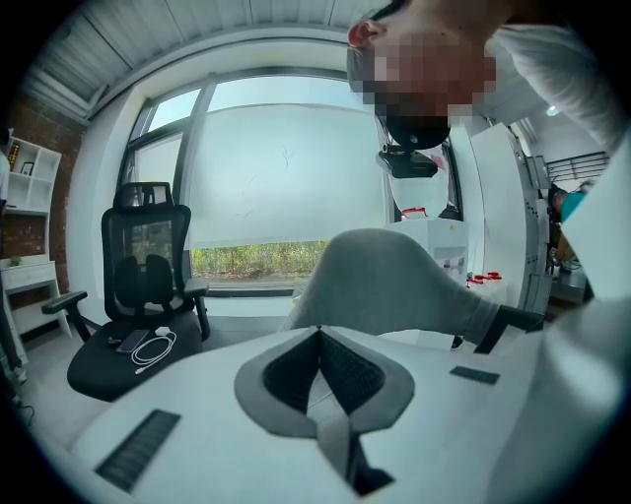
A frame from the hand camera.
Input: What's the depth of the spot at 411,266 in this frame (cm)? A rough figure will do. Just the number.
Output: 32
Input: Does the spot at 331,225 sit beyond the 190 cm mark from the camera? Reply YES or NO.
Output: NO.
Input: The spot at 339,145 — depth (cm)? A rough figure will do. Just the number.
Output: 102
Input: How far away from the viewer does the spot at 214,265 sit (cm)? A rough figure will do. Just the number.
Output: 101
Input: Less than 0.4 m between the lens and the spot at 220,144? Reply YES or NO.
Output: NO.
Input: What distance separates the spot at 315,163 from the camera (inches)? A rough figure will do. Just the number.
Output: 40
